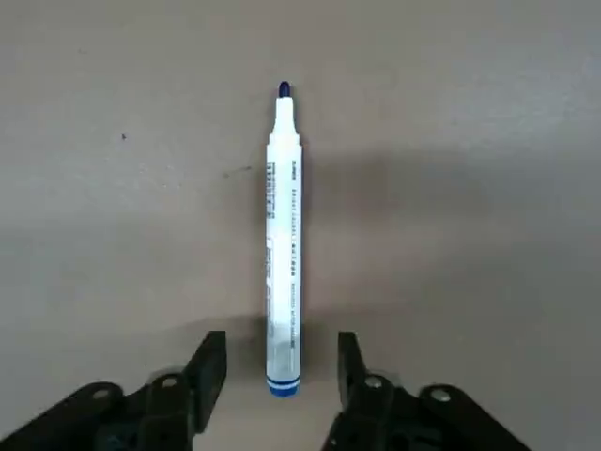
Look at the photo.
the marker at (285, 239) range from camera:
15.4 cm.
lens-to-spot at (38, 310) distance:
16.9 cm.
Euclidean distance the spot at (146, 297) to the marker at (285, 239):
7.3 cm.
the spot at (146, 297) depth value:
16.9 cm.
